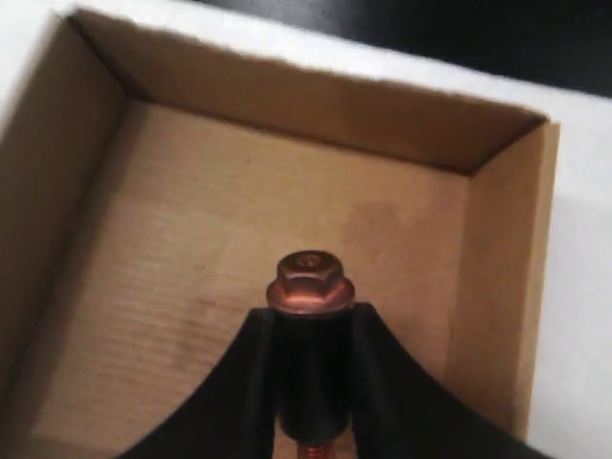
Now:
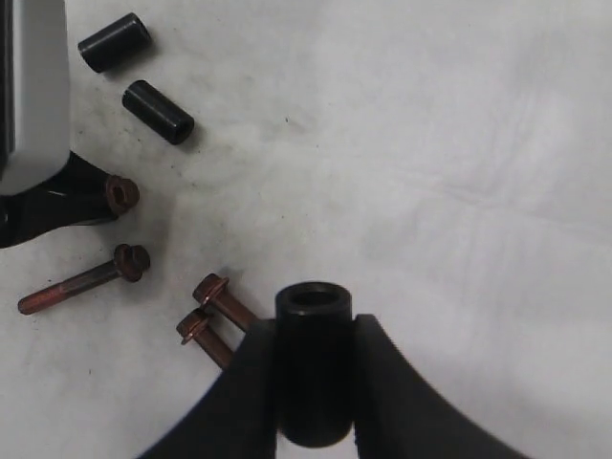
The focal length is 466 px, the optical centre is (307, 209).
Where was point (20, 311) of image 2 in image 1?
out of view
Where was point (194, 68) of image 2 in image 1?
out of view
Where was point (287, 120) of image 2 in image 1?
out of view
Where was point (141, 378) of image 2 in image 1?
out of view
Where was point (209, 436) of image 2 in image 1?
on the gripper
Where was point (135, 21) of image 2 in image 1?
out of view
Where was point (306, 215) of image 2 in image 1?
out of view
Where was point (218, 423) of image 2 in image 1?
on the gripper
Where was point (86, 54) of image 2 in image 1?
out of view
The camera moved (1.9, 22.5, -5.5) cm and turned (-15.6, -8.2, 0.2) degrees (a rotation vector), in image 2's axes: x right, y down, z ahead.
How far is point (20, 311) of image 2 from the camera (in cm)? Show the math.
Match in image 1: out of view, so can't triangulate
Estimated depth ≈ 24.8 cm
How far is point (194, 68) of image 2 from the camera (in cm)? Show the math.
Match in image 1: out of view, so can't triangulate
Estimated depth ≈ 24.7 cm
